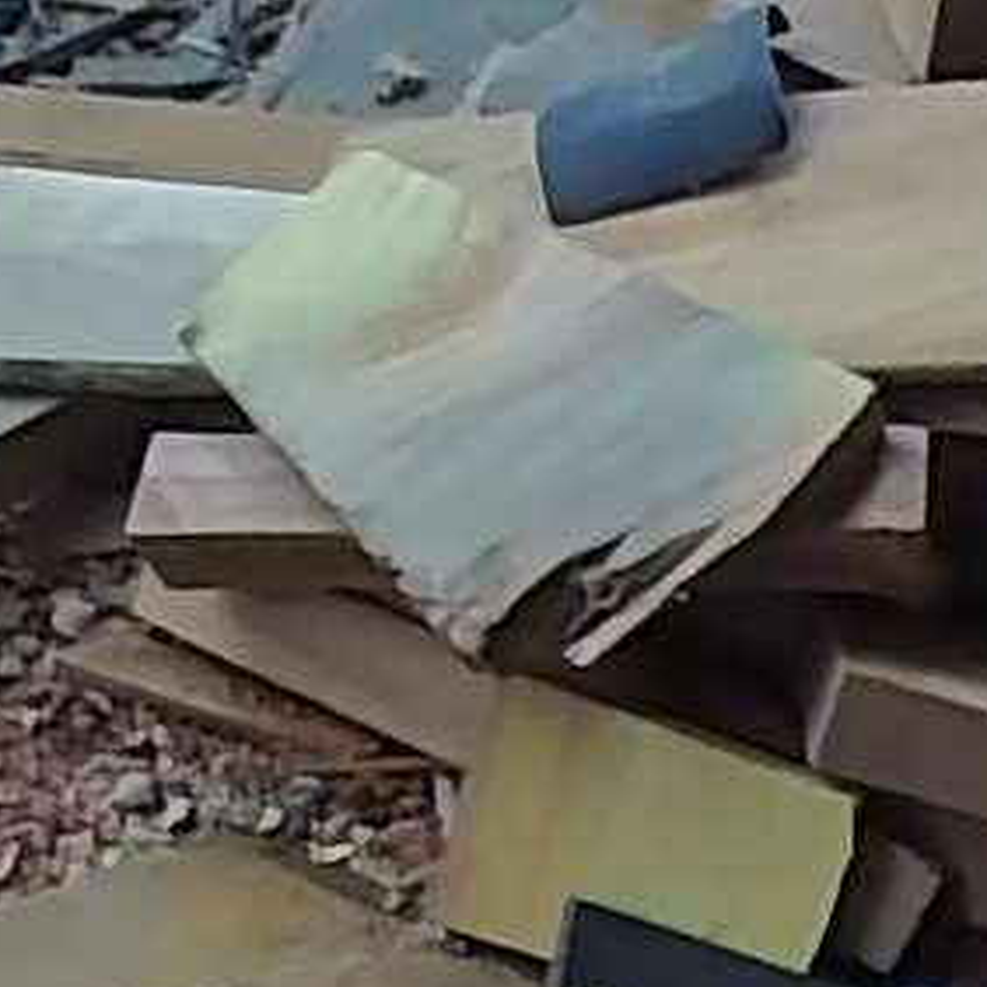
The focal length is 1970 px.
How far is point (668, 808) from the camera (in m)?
0.677
